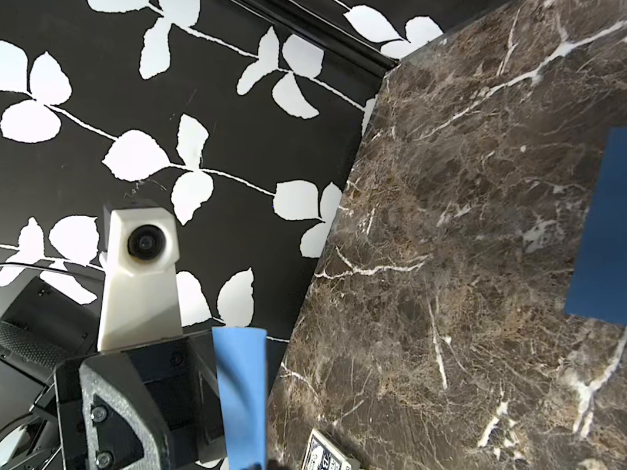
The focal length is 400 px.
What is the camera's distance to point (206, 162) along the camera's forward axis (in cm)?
68.1

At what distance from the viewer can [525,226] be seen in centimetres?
35.8

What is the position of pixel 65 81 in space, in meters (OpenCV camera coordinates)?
(-0.398, -0.228, 0.592)

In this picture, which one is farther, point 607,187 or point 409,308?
point 409,308

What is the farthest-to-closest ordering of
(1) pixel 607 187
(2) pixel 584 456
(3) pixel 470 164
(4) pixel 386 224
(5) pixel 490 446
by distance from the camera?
(4) pixel 386 224 > (3) pixel 470 164 > (5) pixel 490 446 > (1) pixel 607 187 > (2) pixel 584 456

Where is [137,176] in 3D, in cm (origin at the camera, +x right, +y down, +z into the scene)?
(-30.2, -9.2, 64.2)

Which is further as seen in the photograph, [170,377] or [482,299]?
[482,299]

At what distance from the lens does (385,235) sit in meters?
0.544

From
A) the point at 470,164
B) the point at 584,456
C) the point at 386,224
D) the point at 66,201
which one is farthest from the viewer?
the point at 66,201

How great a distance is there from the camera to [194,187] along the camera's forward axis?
2.220 feet

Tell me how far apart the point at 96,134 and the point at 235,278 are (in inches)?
12.94

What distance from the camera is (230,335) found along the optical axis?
93 millimetres

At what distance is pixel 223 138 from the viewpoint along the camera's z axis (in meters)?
0.687

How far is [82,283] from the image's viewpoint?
622 millimetres

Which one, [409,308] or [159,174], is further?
[159,174]

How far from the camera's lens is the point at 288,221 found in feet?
2.434

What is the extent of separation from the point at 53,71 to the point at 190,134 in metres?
0.229

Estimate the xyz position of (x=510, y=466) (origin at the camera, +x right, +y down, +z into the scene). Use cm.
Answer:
(13.6, 15.3, 29.3)

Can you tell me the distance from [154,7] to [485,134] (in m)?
0.537

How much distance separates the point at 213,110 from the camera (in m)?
0.677

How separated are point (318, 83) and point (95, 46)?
380mm

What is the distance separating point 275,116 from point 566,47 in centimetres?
43.9

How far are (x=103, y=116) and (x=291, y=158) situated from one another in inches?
12.91
